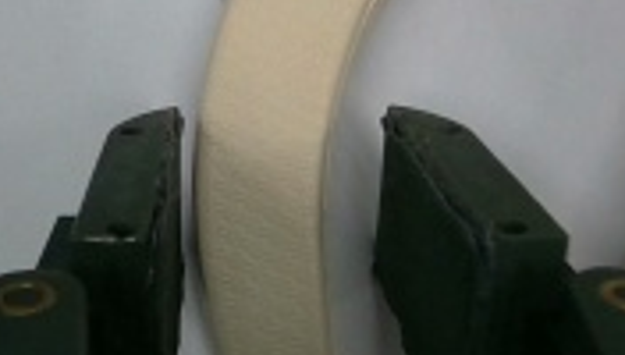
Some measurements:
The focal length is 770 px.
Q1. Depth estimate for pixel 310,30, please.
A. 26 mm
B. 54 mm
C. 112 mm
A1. C.

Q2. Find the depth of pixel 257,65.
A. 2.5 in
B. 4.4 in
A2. B.

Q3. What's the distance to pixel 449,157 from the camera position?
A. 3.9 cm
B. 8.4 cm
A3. B.

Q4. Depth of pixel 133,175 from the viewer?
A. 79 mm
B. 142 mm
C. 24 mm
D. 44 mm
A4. A.

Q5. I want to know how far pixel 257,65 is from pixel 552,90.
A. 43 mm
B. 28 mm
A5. A.

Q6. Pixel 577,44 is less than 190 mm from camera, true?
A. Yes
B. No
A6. A.

